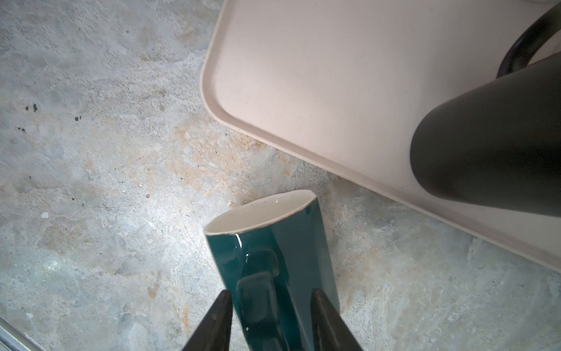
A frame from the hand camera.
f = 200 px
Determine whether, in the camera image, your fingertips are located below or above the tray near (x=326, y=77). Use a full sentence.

The fingertips appear below the tray near (x=326, y=77) in the camera image.

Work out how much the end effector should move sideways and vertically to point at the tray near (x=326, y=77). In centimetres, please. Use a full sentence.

Before approaching the tray near (x=326, y=77), the arm must first move 4.9 centimeters to the right and 9.1 centimeters up.

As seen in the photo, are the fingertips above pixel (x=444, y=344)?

Yes.

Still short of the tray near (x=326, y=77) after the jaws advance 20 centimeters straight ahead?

No

